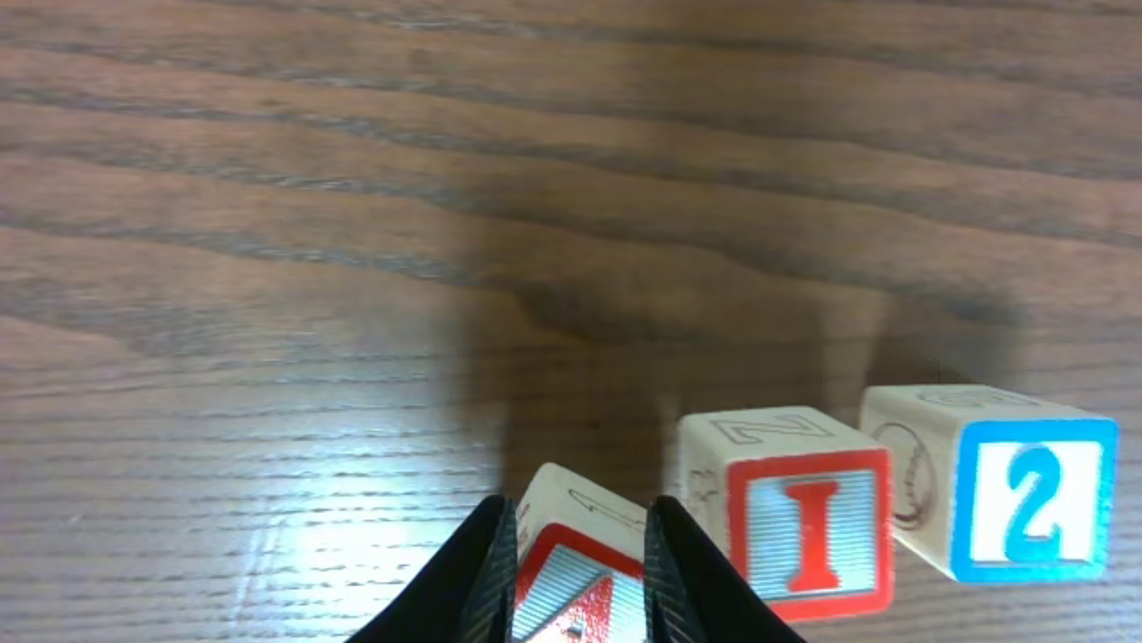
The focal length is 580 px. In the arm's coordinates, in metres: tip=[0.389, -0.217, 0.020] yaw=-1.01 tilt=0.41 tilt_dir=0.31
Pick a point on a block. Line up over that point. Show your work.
Block: pixel (1001, 454)
Where the gripper would land: (564, 506)
Gap right in the image ≈ 0.075 m
Gap up in the image ≈ 0.012 m
Image right, in the arm's axes = (cos(yaw), sin(yaw)) = (cos(-1.01), sin(-1.01)) = (0.532, -0.847)
Image up, in the arm's axes = (-sin(yaw), cos(yaw)) = (0.847, 0.532)
Move = gap right * image right + gap up * image up = 0.075 * (0.532, -0.847) + 0.012 * (0.847, 0.532) = (0.050, -0.057) m
New position = tip + move = (0.389, -0.217) + (0.050, -0.057) = (0.439, -0.274) m
Distance to move = sqrt(0.050^2 + (-0.057)^2) = 0.076 m
Lined up before moving (within 0.02 m)? 0.076 >= 0.02, so no
